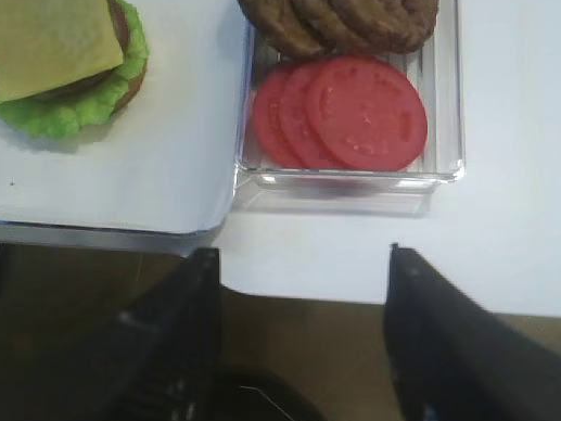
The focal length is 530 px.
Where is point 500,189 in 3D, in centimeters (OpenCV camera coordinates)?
(14.4, -1.4, 34.2)

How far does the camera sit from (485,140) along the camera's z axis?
13.78 inches

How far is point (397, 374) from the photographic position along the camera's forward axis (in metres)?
0.110

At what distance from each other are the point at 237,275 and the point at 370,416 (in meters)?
0.845

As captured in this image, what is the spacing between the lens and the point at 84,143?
0.372m

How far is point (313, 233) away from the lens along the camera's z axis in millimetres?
347

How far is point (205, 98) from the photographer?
1.215 ft

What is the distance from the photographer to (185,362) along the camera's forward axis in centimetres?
9.4

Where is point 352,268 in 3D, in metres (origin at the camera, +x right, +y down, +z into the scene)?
(0.046, 0.037, 0.340)

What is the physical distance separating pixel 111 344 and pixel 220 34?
335 millimetres

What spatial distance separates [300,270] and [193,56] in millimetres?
170

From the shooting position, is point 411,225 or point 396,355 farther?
point 411,225

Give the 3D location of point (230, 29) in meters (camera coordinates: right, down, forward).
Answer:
(-0.036, -0.131, 0.380)

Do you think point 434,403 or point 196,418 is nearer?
point 434,403

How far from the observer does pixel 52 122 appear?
355 millimetres

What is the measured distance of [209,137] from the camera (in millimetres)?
364

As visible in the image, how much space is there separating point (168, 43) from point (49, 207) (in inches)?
5.52

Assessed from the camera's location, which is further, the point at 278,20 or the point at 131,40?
the point at 131,40

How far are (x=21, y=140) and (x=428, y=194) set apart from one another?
0.281m

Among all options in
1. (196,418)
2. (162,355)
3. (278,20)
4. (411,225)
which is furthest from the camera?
(411,225)

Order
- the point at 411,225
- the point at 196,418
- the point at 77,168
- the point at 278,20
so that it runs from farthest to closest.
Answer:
1. the point at 77,168
2. the point at 411,225
3. the point at 278,20
4. the point at 196,418

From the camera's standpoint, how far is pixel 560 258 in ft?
1.084

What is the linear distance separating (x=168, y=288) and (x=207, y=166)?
0.266m
